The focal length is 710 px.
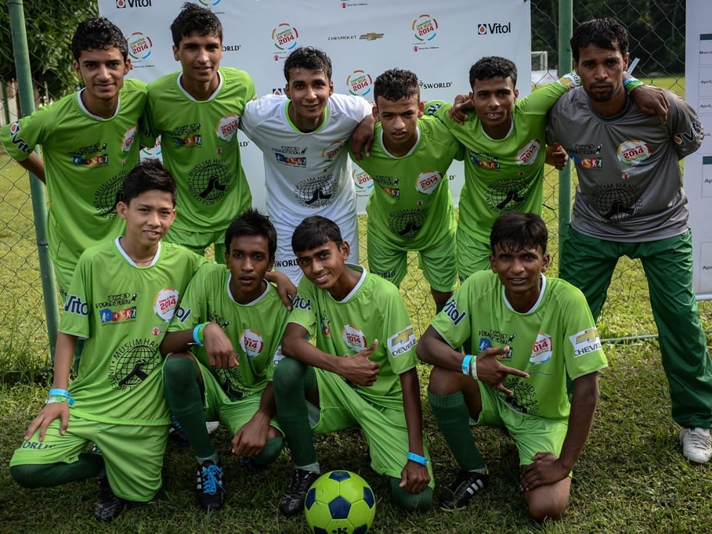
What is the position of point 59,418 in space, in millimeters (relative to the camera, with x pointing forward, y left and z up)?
(2980, 1253, -639)

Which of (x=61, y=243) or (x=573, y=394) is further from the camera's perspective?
(x=61, y=243)

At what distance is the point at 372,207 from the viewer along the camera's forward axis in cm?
395

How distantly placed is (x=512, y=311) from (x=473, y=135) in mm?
1009

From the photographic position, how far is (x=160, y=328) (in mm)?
3201

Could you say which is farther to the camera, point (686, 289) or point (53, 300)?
point (53, 300)

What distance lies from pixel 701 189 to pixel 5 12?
8.28 meters

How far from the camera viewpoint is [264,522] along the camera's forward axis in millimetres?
2938

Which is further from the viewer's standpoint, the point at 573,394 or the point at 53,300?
the point at 53,300

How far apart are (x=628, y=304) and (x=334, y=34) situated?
2.88 m

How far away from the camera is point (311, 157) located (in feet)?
12.1

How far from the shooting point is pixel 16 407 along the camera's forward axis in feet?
13.2

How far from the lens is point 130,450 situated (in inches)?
119

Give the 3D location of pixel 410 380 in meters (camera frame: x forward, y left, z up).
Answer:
(3.05, -0.23, -0.49)

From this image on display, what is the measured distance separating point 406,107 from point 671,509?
212cm

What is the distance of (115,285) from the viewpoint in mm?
3144

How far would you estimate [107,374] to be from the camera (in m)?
3.13

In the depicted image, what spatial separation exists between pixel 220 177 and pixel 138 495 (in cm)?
163

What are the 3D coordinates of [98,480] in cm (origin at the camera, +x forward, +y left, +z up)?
(323, 118, -97)

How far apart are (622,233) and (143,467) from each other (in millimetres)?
2437

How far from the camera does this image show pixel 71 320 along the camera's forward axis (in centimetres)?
309
